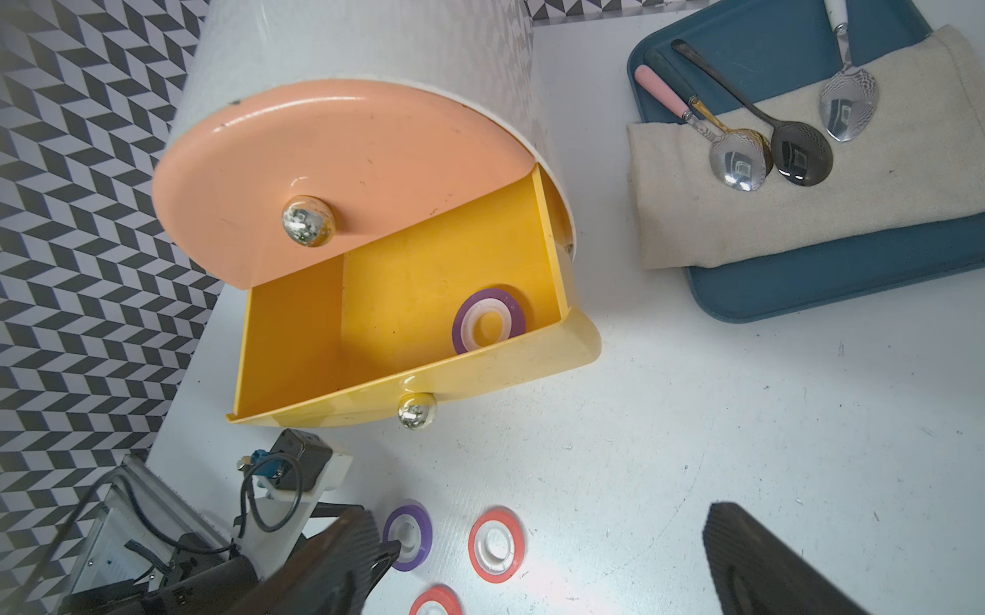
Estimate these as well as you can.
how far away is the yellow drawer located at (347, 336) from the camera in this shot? Maybe 29.1 centimetres.
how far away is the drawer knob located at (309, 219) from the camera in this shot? Maybe 16.7 centimetres.
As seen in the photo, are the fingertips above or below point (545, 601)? In the photo, the fingertips are above point (545, 601).
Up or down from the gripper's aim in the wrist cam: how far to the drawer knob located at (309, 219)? Nudge it 5.4 centimetres up.
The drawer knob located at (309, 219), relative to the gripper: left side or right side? Looks like left.
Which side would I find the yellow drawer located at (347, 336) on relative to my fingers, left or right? My answer: left.
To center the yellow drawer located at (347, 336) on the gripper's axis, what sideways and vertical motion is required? It's 14.7 centimetres left and 5.5 centimetres down in the gripper's frame.
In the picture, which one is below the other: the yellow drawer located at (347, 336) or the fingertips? The fingertips appear below the yellow drawer located at (347, 336) in the picture.
